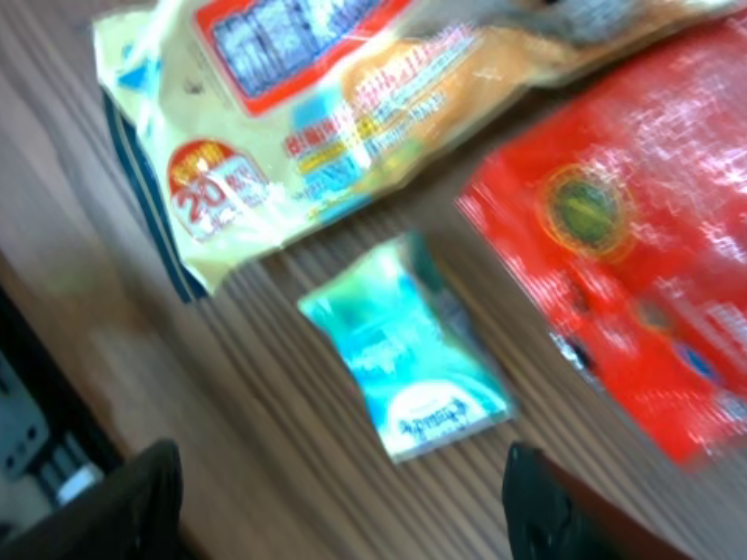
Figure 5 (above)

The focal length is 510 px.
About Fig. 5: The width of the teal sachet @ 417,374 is 0.05 meters.
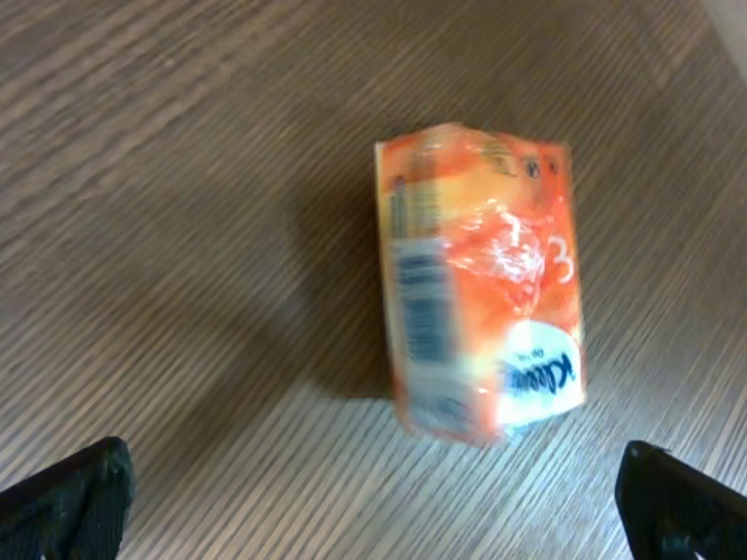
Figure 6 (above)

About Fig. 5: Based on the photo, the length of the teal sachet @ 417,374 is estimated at 0.07 meters.
